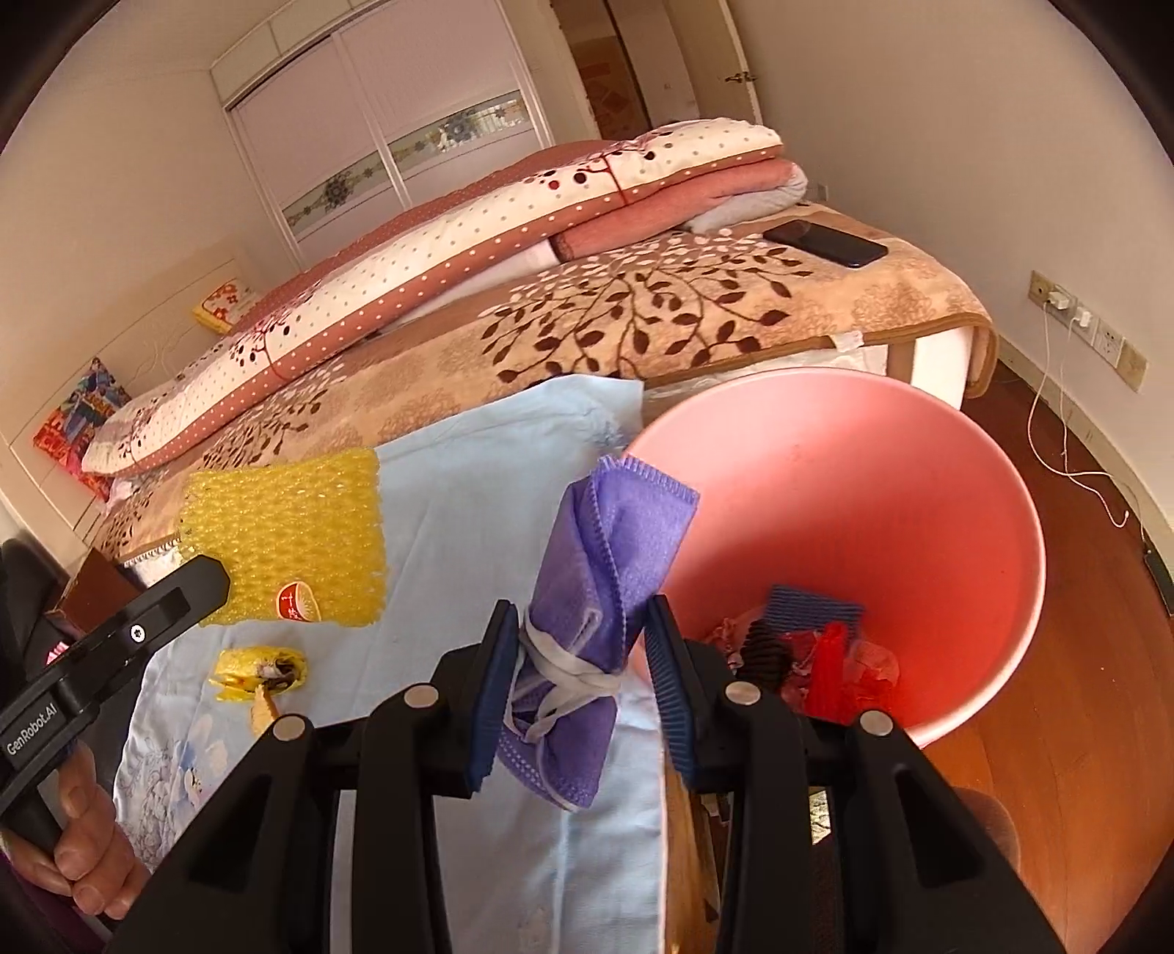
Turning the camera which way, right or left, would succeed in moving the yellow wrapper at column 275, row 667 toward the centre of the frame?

left

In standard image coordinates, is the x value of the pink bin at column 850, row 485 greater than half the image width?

yes

